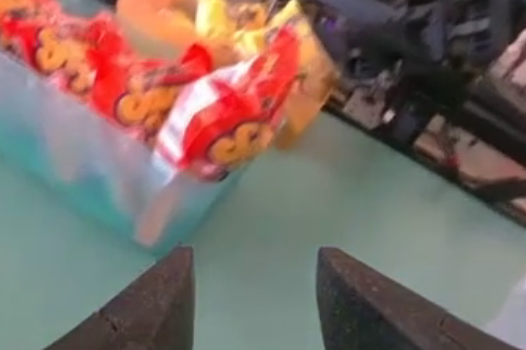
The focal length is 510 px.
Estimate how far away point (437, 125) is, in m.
0.781
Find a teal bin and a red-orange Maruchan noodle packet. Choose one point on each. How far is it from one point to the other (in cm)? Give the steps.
Teal bin: pixel (33, 122), depth ≈ 32.7 cm
Red-orange Maruchan noodle packet: pixel (222, 120), depth ≈ 28.0 cm
Gap across the image ≈ 12.0 cm
Depth gap = 32.7 - 28.0 = 4.7 cm
Straight-line distance = √(gap across the image² + depth gap²) = √(12.0² + 4.7²) = 12.9 cm
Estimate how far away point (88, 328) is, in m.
0.069
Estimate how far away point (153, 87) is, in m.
0.340
